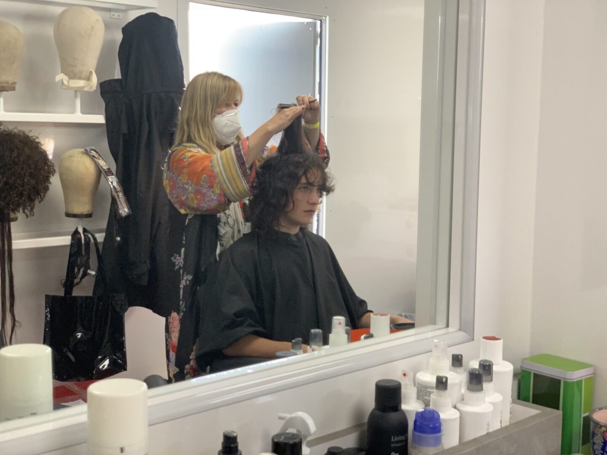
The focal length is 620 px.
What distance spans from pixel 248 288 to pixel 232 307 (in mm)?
52

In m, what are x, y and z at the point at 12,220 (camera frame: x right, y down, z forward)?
(-0.69, -0.02, 1.46)

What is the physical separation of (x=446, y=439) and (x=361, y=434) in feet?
0.40

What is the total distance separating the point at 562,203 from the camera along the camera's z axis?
1.15 metres

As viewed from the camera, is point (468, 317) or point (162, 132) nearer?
point (468, 317)

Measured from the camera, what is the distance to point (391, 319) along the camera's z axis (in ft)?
3.74

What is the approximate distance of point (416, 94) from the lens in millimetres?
1370

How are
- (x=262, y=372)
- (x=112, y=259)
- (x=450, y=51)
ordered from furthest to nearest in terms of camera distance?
(x=112, y=259) → (x=450, y=51) → (x=262, y=372)

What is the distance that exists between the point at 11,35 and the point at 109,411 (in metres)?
1.13

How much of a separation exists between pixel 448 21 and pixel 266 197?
19.6 inches

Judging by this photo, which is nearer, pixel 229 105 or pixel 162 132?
pixel 229 105

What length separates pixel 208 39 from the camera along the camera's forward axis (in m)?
1.66

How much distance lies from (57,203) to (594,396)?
130cm

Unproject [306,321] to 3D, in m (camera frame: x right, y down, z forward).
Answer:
(0.01, 0.19, 1.27)

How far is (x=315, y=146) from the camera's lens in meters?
1.41

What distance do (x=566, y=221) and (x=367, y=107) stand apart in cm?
97

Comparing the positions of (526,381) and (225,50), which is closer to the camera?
(526,381)

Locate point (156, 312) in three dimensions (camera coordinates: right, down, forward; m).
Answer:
(-0.37, 0.21, 1.54)

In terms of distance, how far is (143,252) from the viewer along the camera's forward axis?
1.71 m

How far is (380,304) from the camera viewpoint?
1375mm

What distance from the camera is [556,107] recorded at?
3.80 feet

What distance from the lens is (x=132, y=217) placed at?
1.71 meters

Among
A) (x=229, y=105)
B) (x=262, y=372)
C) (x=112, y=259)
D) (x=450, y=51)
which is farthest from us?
(x=112, y=259)
